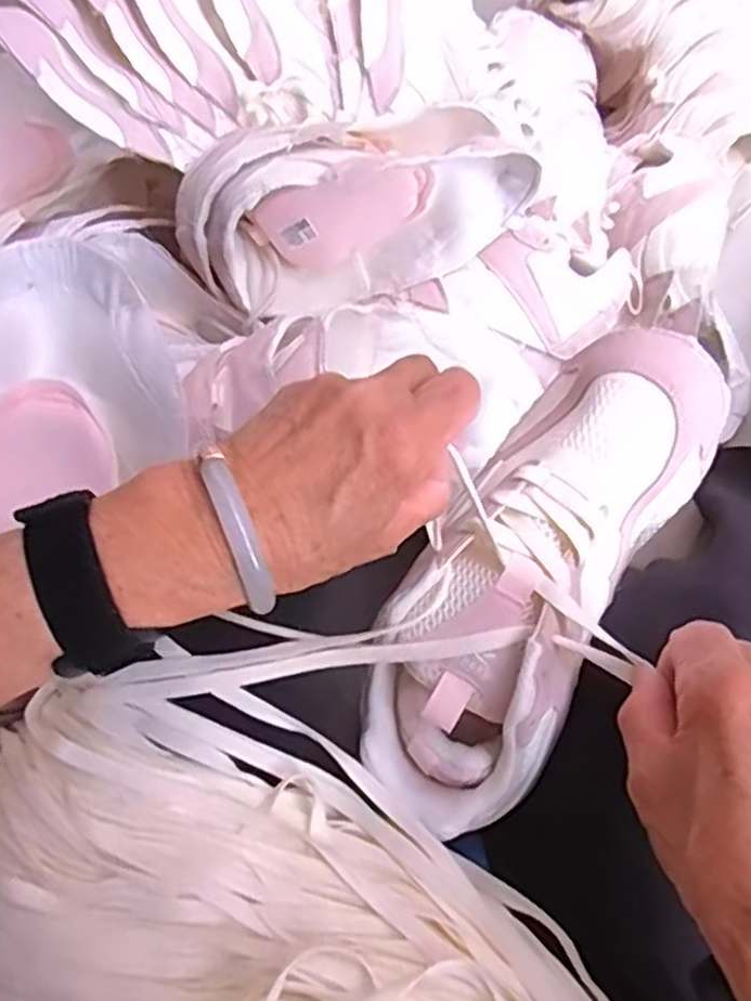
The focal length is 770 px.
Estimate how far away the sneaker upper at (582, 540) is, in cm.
35.3
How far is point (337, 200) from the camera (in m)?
0.502
